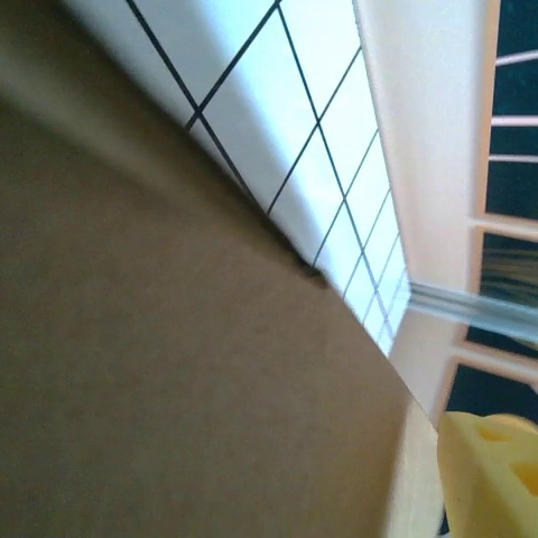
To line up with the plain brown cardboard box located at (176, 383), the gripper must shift left.
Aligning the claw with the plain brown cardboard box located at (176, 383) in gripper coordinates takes 6.9 centimetres left and 5.9 centimetres down.
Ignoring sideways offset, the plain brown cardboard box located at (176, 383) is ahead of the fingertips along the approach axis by 8.4 centimetres.
